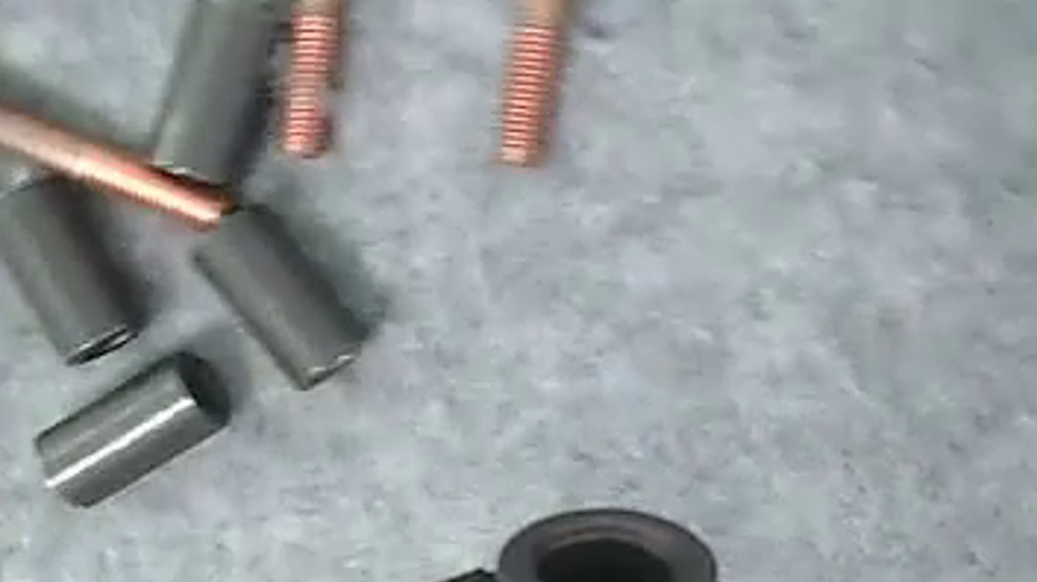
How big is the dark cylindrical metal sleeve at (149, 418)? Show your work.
True size ≈ 3.8 cm
Edges: (45, 482), (216, 379)
Size in pixels = √((216 − 45)² + (482 − 379)²) = 200 px
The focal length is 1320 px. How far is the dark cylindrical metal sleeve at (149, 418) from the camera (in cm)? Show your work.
Depth = focal length × true size / size in pixels = 1320 × 3.8 / 200 = 25.1 cm
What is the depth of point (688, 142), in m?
0.26
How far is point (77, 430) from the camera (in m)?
0.26
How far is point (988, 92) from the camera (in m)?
0.26
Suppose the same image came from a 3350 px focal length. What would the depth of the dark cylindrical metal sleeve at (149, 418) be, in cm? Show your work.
Depth = focal length × true size / size in pixels = 3350 × 3.8 / 200 = 63.6 cm
